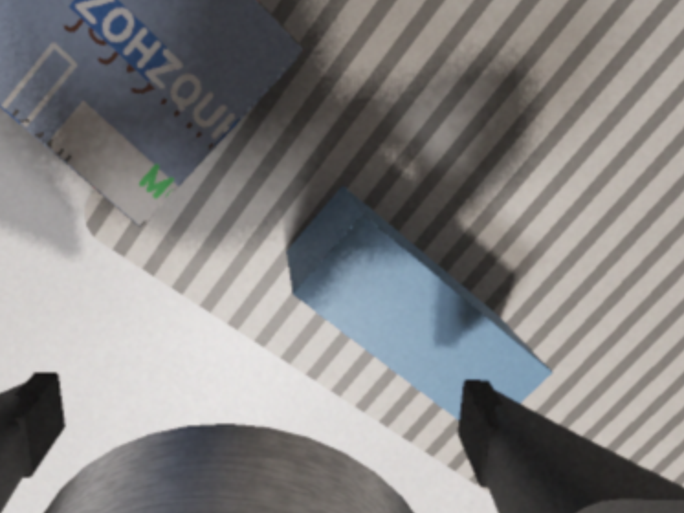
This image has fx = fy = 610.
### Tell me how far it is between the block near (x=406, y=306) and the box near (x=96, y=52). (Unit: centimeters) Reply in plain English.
The actual distance between the block near (x=406, y=306) and the box near (x=96, y=52) is close to 11.1 centimeters.

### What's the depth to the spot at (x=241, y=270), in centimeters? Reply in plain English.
In camera coordinates, the spot at (x=241, y=270) has a depth of 21.2 centimeters.

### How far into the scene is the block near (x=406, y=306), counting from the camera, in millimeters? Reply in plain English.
Seen from the camera, the block near (x=406, y=306) lies at a depth of 177 millimeters.

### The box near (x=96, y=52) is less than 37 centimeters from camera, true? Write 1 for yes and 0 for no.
1

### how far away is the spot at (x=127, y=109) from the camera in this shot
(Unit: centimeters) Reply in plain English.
Measured from the camera, the spot at (x=127, y=109) is 16.8 centimeters away.

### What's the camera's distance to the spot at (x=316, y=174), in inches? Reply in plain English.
The camera sees the spot at (x=316, y=174) at a depth of 8.1 inches.

